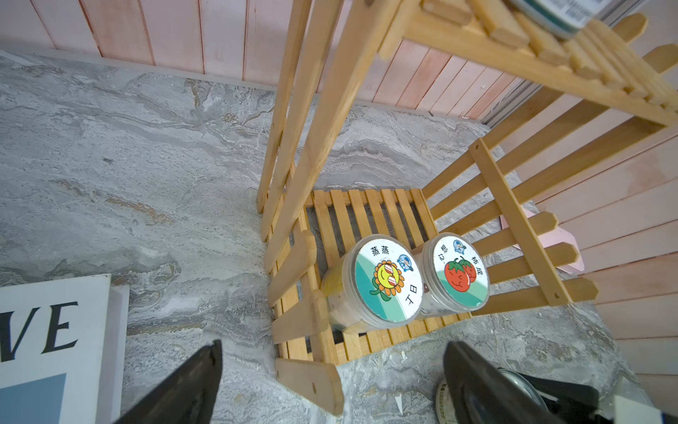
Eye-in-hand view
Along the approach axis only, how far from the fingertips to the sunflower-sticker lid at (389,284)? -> 109 mm.
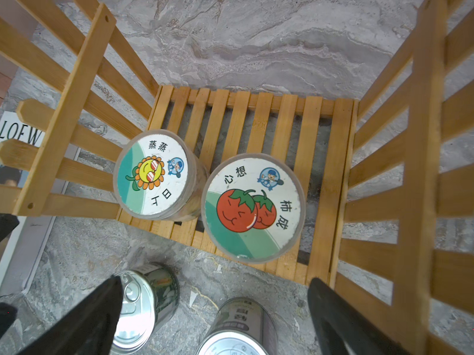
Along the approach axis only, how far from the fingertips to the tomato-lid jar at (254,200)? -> 73 mm.
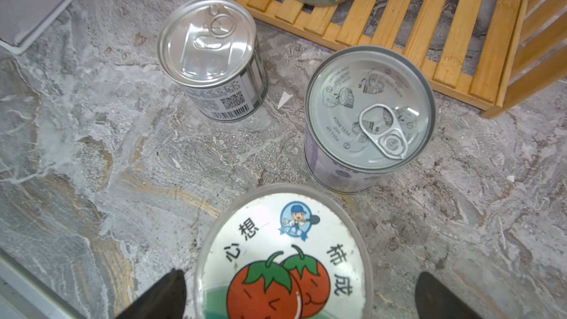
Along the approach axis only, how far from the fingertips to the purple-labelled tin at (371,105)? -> 77 mm.
